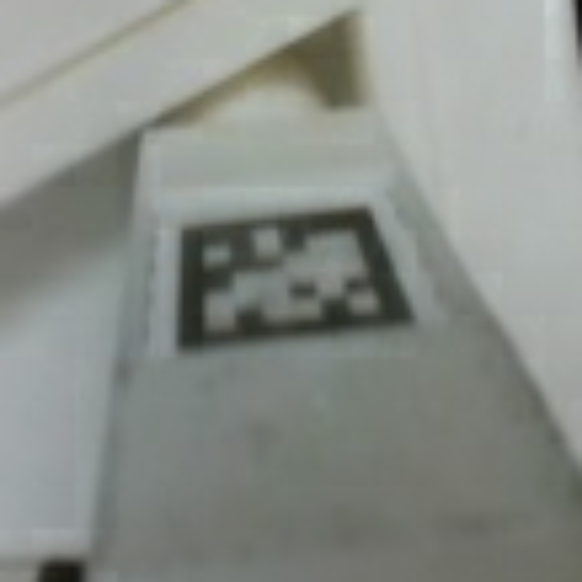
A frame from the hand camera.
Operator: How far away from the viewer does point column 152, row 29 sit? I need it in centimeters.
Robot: ~10.5 cm
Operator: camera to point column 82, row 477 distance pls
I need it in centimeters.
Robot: ~14.3 cm
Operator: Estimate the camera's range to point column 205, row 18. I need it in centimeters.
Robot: ~10.6 cm
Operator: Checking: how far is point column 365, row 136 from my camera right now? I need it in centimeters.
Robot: ~10.7 cm
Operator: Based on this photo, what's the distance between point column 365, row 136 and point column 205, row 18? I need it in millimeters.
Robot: ~22 mm
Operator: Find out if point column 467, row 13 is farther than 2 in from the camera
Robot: yes
